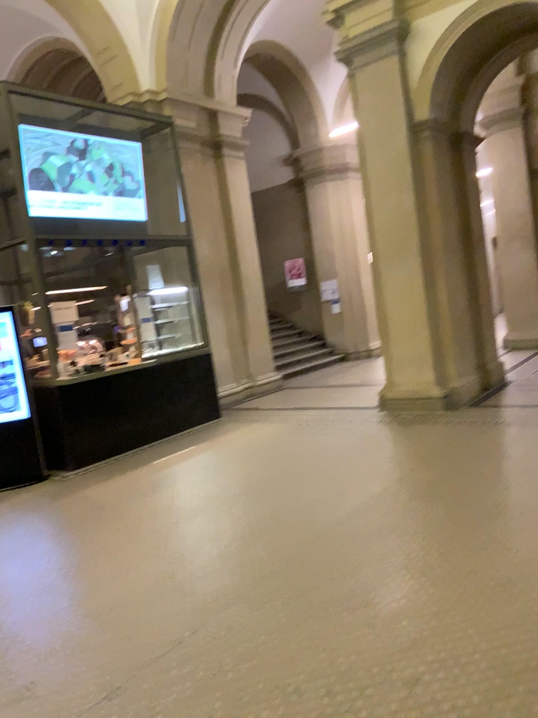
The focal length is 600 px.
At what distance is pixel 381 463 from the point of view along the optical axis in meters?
4.97

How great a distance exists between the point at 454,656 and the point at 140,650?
52.7 inches

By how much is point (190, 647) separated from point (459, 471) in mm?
2591

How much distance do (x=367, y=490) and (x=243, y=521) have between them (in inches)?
37.6

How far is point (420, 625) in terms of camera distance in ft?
8.32

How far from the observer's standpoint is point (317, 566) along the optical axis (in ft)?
10.6

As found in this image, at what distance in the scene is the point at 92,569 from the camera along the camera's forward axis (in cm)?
361

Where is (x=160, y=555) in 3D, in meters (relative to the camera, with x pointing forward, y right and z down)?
(3.67, -0.67, 1.26)

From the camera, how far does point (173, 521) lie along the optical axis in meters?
4.21

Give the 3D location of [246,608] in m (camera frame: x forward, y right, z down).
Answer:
(2.90, -0.10, 1.25)

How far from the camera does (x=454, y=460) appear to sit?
4723mm

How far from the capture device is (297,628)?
8.70ft

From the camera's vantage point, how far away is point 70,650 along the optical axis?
2.72 metres

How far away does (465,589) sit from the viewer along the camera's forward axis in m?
2.79

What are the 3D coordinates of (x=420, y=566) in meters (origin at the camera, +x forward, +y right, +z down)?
(3.07, 0.79, 1.11)
